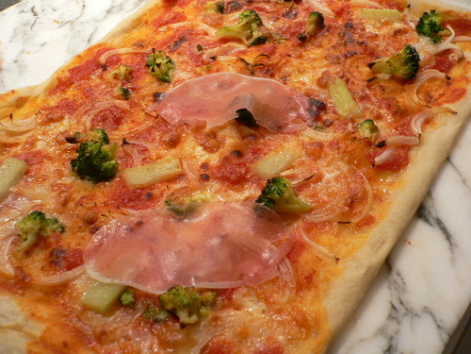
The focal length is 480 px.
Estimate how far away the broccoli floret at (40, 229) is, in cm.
34.5
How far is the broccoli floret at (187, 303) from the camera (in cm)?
31.2
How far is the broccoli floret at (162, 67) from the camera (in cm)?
46.5
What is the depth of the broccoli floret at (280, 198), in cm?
36.8
